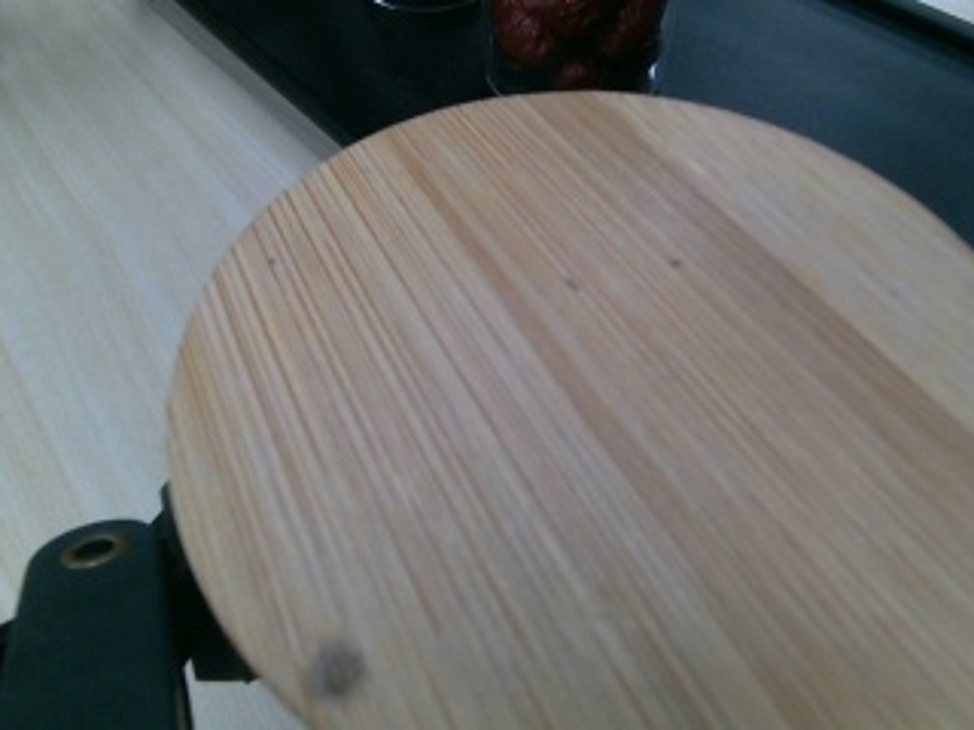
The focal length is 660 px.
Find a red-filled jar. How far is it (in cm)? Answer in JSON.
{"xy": [570, 44], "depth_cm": 20.7}
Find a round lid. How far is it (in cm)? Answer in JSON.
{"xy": [619, 396], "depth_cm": 6.5}
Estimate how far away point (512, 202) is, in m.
0.08
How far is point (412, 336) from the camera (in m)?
0.07
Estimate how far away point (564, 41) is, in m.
0.21
